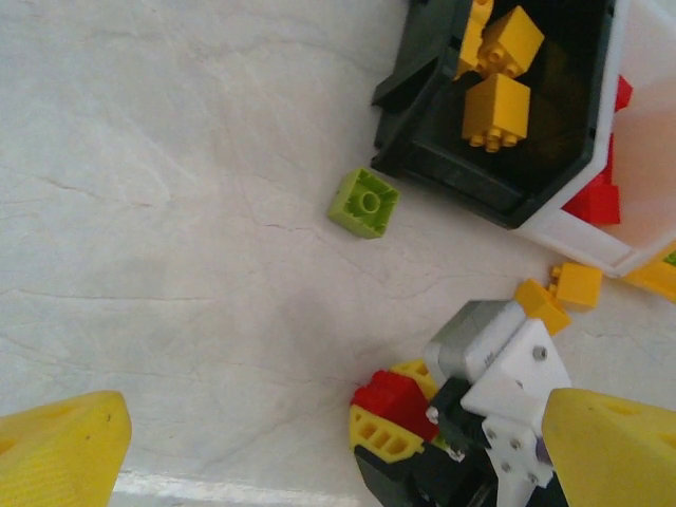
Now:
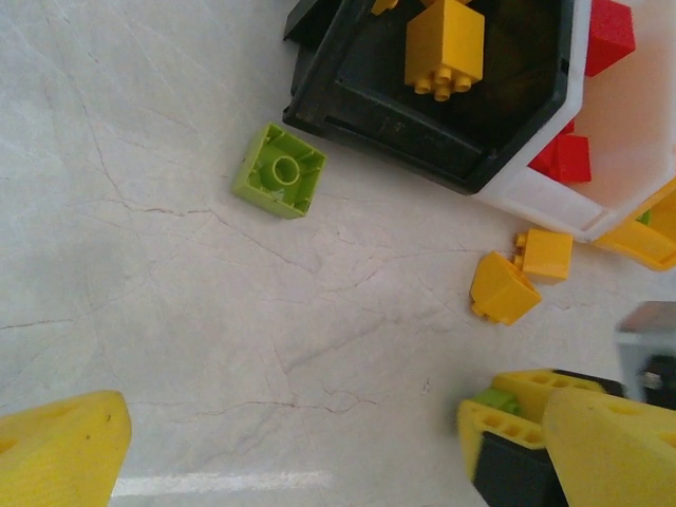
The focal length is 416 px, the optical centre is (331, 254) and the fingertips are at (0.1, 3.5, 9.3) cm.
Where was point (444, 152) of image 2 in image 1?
[491, 194]
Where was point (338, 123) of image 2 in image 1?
[410, 168]
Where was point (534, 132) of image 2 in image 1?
[566, 183]
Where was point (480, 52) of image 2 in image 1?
[525, 117]
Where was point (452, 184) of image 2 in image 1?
[497, 220]
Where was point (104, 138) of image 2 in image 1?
[244, 173]
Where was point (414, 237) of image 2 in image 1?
[463, 261]
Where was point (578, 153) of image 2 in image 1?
[608, 200]
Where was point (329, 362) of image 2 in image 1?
[388, 354]
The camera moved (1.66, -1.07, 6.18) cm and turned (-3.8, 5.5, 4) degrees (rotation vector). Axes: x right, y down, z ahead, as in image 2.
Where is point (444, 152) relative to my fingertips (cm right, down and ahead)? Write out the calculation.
Same point in image 1: (491, 194)
Lens distortion: small
Without the rotation = (491, 194) rotated by (3.8, -5.5, -4) degrees = (443, 158)
Parallax in y = 158 - 152 = 6 px, too small to triangulate
Estimated depth ≈ 21.1 cm
Right of the camera = (x - centre x) · depth / focal length = (444 - 331) · 21.1 / 416 = 5.7 cm
Down from the camera = (y - centre y) · depth / focal length = (152 - 254) · 21.1 / 416 = -5.2 cm
Offset = (right, down, depth) - fingertips = (5.7, -5.2, 21.1) - (0.1, 3.5, 9.3) = (5.6, -8.7, 11.8) cm
Would closing now pinch that exact spot? no
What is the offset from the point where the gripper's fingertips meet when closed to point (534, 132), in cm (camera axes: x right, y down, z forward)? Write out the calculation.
Same point in image 1: (566, 183)
Lens distortion: small
Without the rotation = (566, 183) rotated by (3.8, -5.5, -4) degrees = (513, 144)
Parallax in x = 513 - 534 = -21 px
Pixels from centre = 513 - 331 = 182 px
Depth = (focal length · move right - pixels from centre · move ahead) / parallax = (416 · 1.66 - 182 · 6.18) / (-21) = (690.56 - 1124.76) / (-21) = -434.2 / (-21) = 20.7 cm
Right of the camera ≈ 10.2 cm
Down from the camera ≈ -6.2 cm
Offset = (right, down, depth) - fingertips = (10.2, -6.2, 20.7) - (0.1, 3.5, 9.3) = (10.1, -9.7, 11.4) cm
Would closing now pinch that exact spot? no
